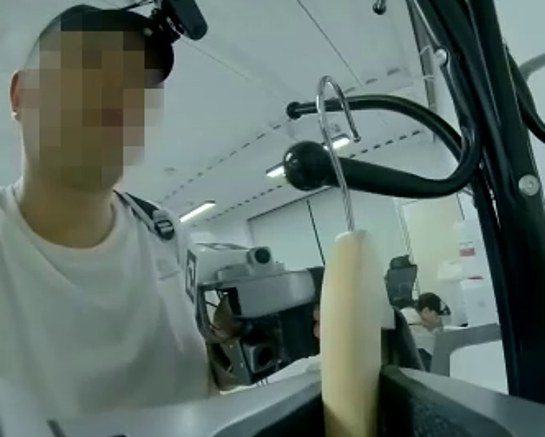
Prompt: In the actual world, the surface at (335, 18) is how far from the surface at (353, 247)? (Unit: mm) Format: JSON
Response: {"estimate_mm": 2036}

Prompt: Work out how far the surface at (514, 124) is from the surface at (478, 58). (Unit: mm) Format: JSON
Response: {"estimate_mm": 51}

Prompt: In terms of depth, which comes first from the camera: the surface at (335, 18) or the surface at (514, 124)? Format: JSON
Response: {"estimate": "surface at (514, 124)"}

